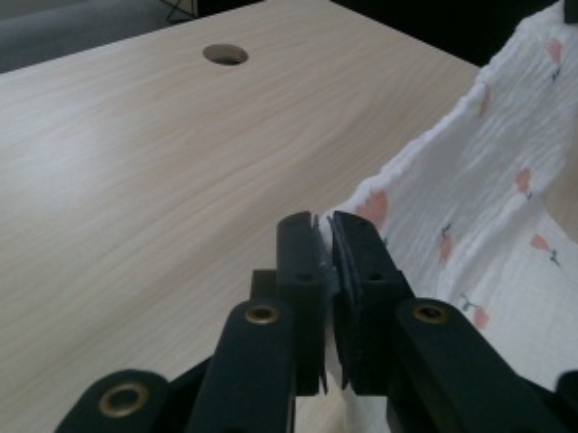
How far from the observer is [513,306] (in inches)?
10.77

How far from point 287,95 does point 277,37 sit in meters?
0.130

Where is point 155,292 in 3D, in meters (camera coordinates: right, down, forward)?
(-0.078, 0.045, 0.242)

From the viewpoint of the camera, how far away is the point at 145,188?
0.298 metres

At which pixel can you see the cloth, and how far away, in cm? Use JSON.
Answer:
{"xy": [493, 182], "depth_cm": 24.1}

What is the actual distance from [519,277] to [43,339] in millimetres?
297

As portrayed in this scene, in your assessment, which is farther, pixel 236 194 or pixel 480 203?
pixel 236 194

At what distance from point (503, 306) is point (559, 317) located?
0.038 metres

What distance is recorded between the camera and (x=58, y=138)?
32.0 centimetres

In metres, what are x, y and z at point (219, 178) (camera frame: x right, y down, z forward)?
(-0.053, -0.028, 0.316)

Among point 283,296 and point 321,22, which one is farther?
point 321,22

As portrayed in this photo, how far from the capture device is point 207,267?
10.22 inches

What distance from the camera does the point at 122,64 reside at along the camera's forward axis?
0.406 m

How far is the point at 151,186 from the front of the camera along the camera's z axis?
30.0cm

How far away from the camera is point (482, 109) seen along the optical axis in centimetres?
21.6

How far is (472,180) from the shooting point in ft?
0.733

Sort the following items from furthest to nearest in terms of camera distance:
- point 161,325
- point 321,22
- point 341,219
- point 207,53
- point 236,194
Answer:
point 321,22 > point 207,53 > point 236,194 > point 161,325 > point 341,219

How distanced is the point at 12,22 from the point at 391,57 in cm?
175.2
